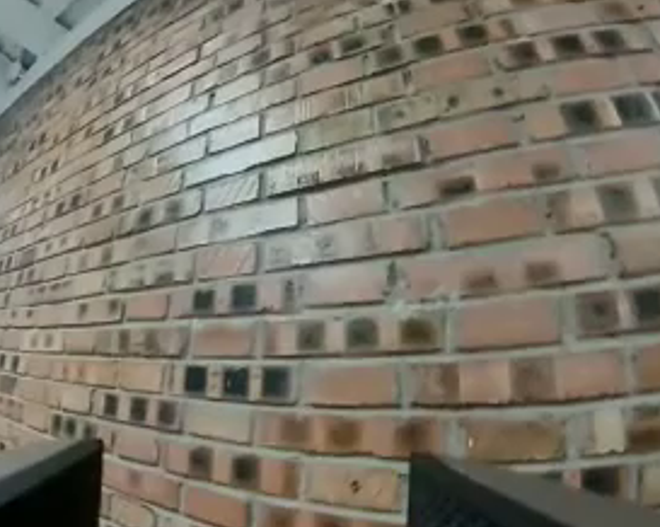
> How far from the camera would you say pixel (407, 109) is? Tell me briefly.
From where the picture was taken, pixel (407, 109) is about 57.0 centimeters away.
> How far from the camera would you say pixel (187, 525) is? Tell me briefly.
From where the picture was taken, pixel (187, 525) is about 46.3 centimeters away.
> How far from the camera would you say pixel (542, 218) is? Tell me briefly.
From where the picture was taken, pixel (542, 218) is about 45.5 centimeters away.
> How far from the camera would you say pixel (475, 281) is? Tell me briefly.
From where the picture was taken, pixel (475, 281) is about 45.9 centimeters away.
